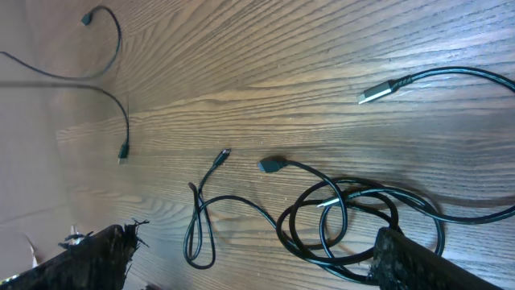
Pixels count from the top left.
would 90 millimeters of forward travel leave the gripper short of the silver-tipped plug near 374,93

yes

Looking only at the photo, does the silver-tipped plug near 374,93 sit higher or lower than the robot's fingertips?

higher

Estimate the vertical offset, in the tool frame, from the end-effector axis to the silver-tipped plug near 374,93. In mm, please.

up 19

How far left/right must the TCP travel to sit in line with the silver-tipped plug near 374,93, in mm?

right 99

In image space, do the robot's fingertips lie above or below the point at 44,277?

above

